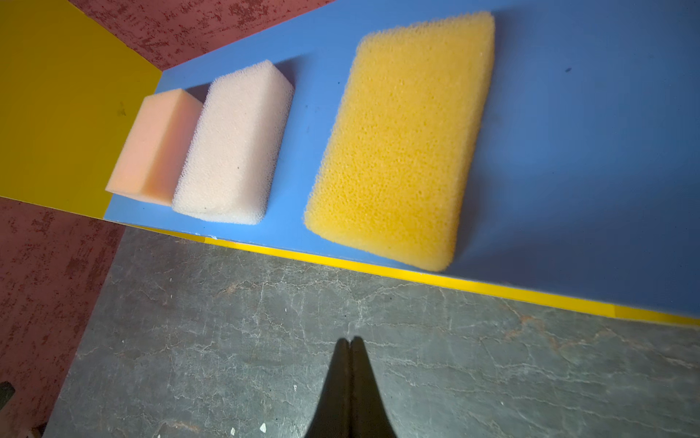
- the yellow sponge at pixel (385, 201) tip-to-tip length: 4.4 inches
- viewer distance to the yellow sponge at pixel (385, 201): 4.3 inches
